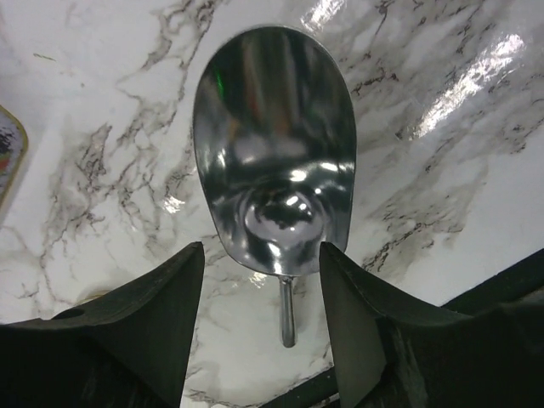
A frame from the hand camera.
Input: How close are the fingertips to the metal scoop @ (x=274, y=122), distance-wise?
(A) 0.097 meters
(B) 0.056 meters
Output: (B)
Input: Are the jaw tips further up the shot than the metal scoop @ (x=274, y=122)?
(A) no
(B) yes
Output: (A)
